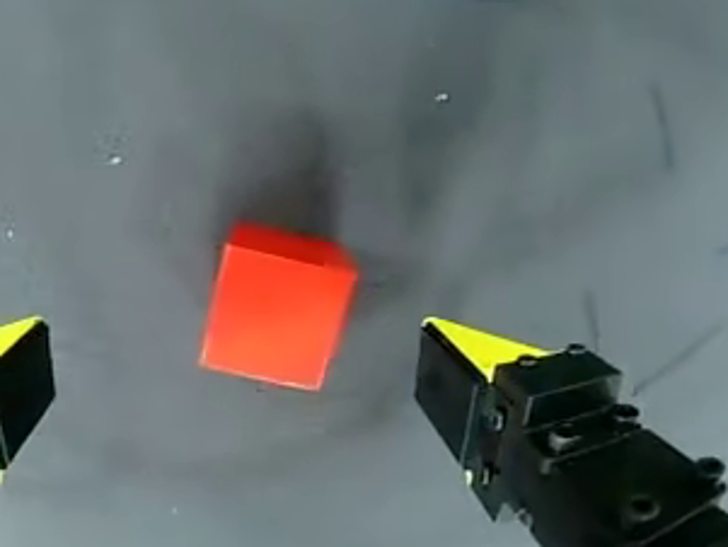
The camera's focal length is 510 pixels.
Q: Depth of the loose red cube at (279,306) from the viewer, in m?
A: Approximately 0.111 metres.
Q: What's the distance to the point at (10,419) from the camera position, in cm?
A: Approximately 7.8 centimetres.
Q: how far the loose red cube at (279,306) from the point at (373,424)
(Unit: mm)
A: Approximately 67 millimetres.
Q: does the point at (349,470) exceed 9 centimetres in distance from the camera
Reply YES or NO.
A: YES.
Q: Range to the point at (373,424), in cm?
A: Approximately 15.9 centimetres.
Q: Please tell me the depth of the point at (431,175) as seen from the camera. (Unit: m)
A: Approximately 0.140 metres.
